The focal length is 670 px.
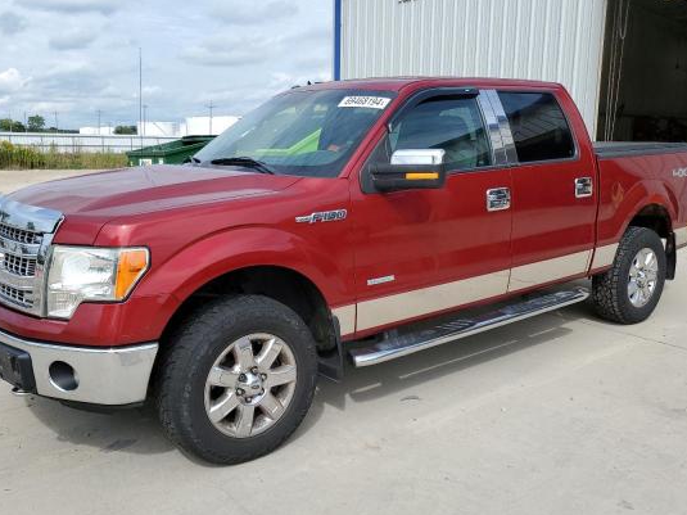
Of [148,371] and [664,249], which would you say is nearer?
[148,371]

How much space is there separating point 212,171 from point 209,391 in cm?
130

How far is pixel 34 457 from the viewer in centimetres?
334

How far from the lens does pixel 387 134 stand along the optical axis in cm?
372

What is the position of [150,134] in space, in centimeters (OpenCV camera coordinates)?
(-1517, -970, 5230)

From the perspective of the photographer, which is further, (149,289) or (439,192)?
(439,192)

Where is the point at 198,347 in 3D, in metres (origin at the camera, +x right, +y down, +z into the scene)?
(-0.66, 0.41, 3.00)

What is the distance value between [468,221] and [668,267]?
2886 millimetres

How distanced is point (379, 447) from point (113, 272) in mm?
1632

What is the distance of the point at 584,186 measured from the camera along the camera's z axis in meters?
4.85

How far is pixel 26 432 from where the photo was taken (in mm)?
3604

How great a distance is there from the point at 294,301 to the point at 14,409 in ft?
5.87

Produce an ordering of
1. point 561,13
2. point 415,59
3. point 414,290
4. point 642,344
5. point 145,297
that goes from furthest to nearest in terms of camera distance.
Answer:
point 415,59 > point 561,13 > point 642,344 > point 414,290 > point 145,297

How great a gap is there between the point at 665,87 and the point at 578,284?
75.8 feet

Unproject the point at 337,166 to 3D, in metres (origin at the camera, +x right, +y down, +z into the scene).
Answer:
(-0.04, -0.49, 3.59)

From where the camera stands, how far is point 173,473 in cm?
322

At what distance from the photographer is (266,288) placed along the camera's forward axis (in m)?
3.59

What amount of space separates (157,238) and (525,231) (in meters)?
2.56

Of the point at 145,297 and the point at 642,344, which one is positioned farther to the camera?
the point at 642,344

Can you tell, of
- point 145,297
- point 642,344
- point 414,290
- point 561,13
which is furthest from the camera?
point 561,13

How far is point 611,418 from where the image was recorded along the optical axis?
385 cm

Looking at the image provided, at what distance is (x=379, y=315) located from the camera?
12.3 feet

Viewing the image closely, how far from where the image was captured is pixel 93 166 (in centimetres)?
2487
